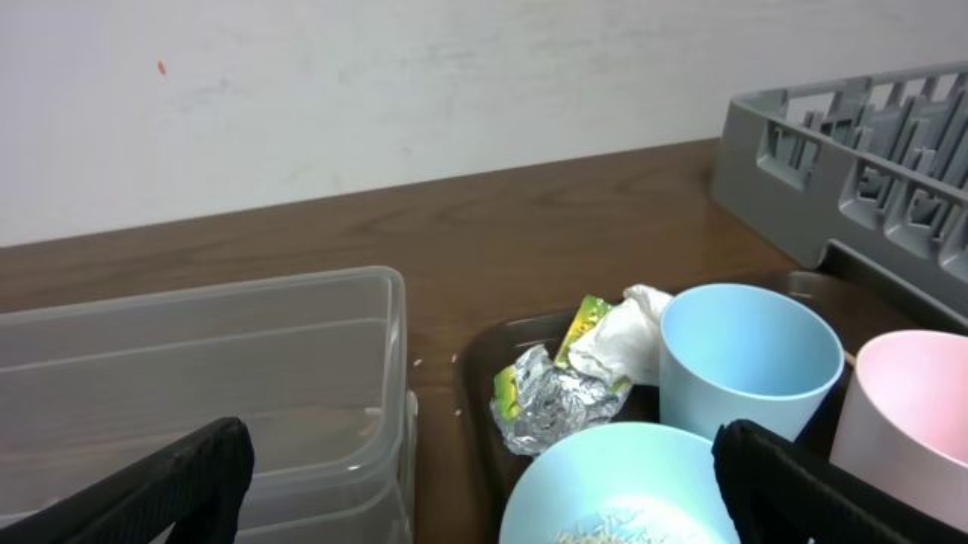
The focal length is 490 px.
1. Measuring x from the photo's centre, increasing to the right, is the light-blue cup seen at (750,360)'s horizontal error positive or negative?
Positive
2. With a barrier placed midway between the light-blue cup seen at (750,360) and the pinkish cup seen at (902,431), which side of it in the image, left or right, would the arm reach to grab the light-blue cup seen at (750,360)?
Left
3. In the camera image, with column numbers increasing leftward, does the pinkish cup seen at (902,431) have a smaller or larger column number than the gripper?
Smaller
